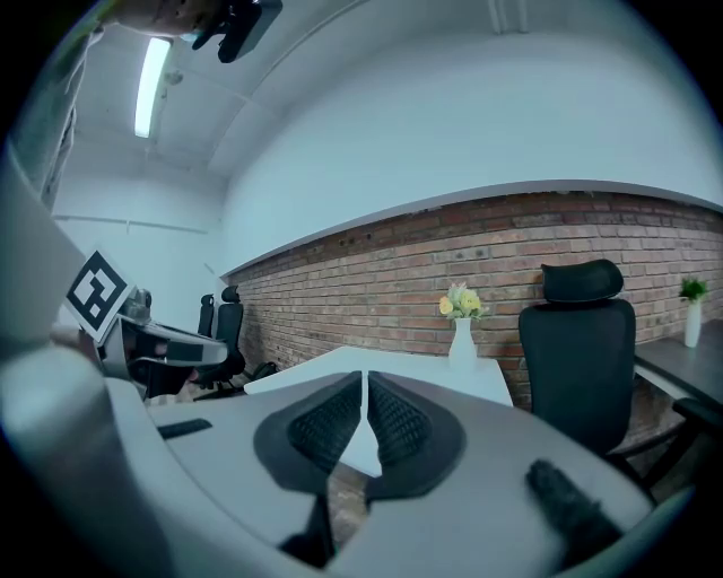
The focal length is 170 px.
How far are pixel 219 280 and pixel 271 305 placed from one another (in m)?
1.72

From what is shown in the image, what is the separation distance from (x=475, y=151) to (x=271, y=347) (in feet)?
6.76

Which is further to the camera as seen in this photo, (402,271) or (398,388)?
(402,271)

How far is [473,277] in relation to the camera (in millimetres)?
657

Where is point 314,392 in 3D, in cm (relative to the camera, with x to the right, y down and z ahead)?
(-2.5, 5.3, 7.8)

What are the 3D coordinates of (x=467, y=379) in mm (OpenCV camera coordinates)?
(357, 312, 490)

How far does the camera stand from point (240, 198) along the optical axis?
1.86m

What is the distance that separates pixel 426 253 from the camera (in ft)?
2.52

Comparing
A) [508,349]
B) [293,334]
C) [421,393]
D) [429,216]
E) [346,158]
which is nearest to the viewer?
[421,393]

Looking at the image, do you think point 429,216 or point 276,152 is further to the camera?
point 276,152

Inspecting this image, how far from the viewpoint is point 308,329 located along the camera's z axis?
47.79 inches

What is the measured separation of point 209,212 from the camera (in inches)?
87.94

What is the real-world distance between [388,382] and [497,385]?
0.58 m

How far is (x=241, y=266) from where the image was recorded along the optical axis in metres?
1.72

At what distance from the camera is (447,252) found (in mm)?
715

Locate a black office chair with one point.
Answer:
(581, 339)

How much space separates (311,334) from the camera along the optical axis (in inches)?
47.28

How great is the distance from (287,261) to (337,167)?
845mm
